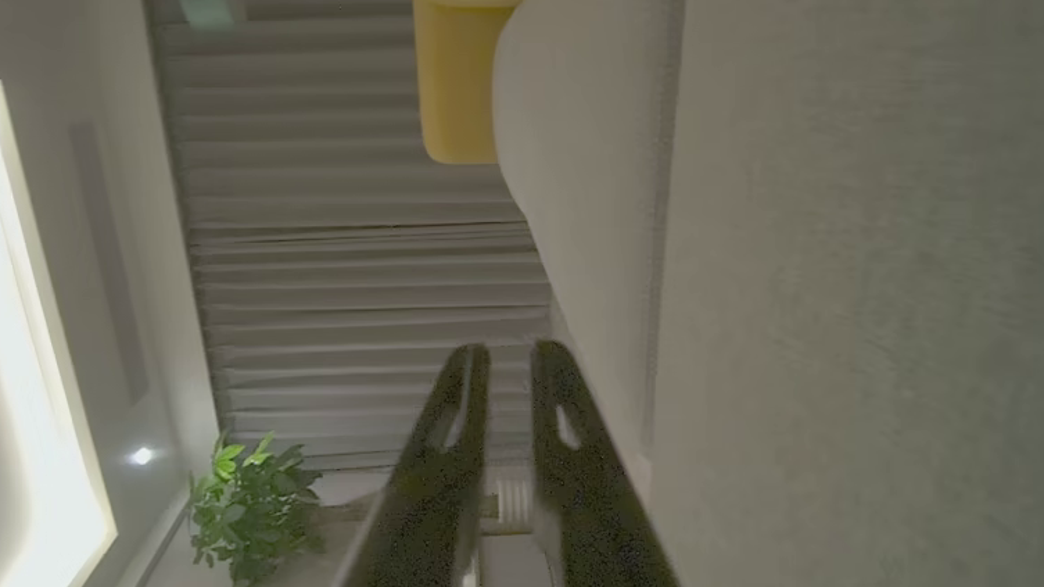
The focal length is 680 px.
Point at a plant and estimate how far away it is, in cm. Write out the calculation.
Position in the image: (251, 505)
Endpoints: (193, 526), (313, 514)
Span in the image = √((313 − 193)² + (526 − 514)²) = 121 px
Actual span ≈ 59.3 cm
Distance = focal length × actual span ÷ span in the image = 680 × 59.3 ÷ 121 = 333.3 cm
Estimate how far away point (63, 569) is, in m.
3.206
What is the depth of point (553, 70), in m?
0.956
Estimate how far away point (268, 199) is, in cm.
376.5
